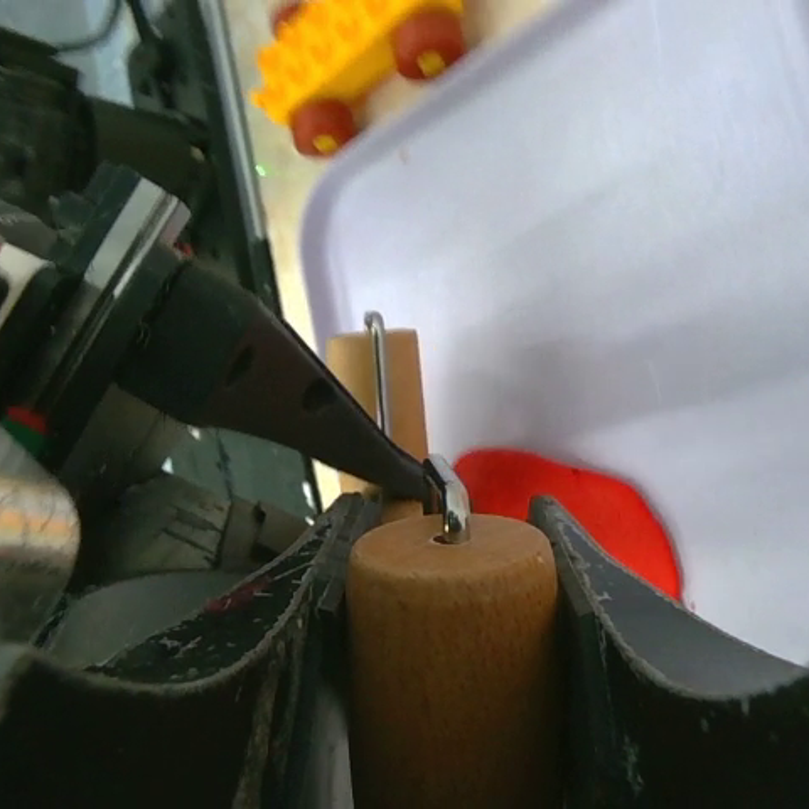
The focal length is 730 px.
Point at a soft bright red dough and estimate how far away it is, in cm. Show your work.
Location: (506, 476)
Opposite edges: (461, 458), (673, 551)
Span in the image = √((673 - 461)² + (551 - 458)²) = 232 px
Physical span ≈ 8.3 cm
Distance from the camera = focal length × physical span / span in the image = 730 × 8.3 / 232 = 26.1 cm
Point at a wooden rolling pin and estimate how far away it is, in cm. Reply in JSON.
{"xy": [450, 590], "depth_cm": 9.3}
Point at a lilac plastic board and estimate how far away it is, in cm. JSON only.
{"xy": [609, 218], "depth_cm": 23.8}
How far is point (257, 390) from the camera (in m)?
0.128
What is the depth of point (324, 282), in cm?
32.6
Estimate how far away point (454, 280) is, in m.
0.281
